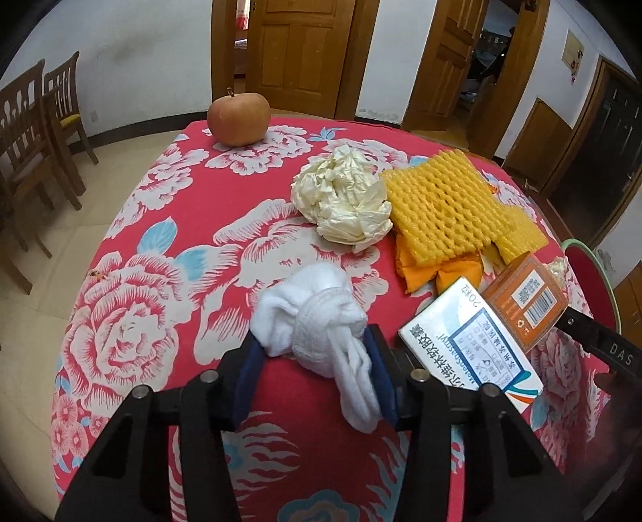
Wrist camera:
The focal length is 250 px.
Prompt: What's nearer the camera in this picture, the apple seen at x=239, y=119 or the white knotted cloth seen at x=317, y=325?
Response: white knotted cloth

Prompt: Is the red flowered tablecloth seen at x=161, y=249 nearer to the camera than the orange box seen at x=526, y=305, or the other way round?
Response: orange box

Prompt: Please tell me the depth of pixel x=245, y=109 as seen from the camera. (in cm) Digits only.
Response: 21

